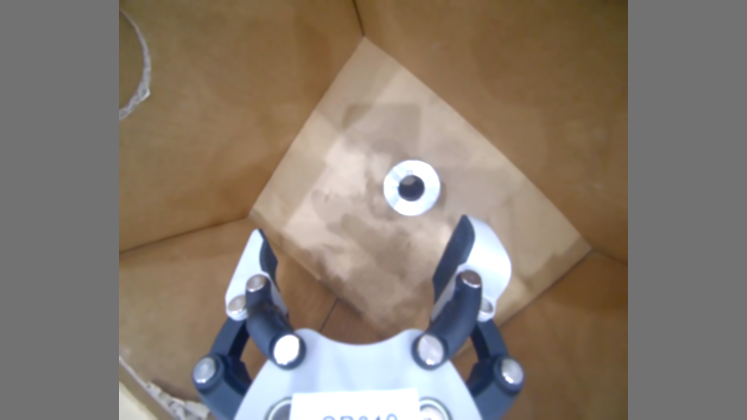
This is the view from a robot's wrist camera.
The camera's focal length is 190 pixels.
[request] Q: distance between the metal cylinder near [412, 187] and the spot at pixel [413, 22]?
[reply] 11.0cm
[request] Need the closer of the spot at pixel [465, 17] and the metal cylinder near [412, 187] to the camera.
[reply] the spot at pixel [465, 17]
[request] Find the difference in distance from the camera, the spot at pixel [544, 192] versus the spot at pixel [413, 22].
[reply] 5.8cm
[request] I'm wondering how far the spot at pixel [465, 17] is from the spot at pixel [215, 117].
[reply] 13.7cm
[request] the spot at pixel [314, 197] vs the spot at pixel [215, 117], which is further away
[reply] the spot at pixel [314, 197]
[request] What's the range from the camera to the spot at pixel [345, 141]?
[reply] 18.2cm
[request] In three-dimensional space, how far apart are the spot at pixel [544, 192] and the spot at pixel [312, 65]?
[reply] 21.3cm
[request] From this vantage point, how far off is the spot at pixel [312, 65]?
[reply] 13.9cm
